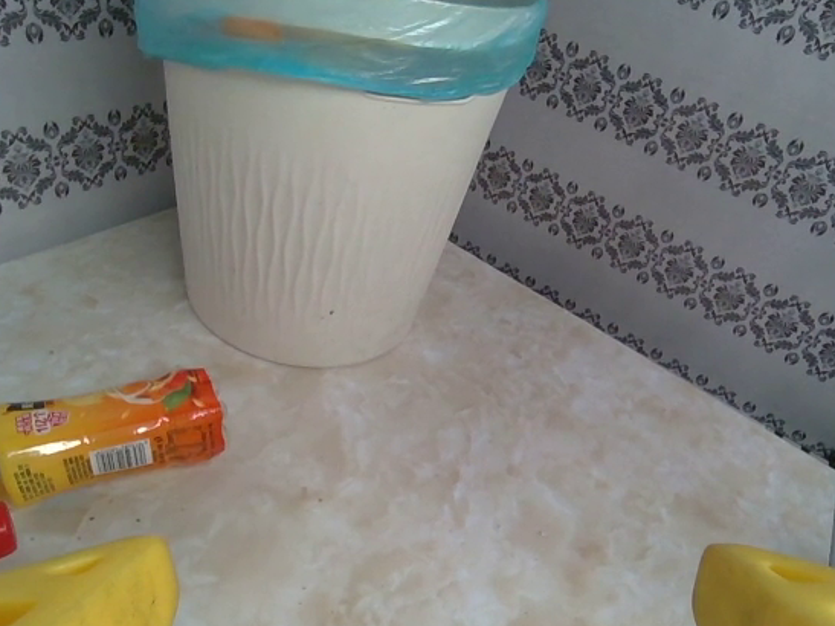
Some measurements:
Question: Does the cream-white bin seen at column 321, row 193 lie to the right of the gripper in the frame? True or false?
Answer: False

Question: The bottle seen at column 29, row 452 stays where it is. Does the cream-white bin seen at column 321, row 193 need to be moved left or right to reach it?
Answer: left

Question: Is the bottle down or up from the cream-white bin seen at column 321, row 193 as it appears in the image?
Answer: down

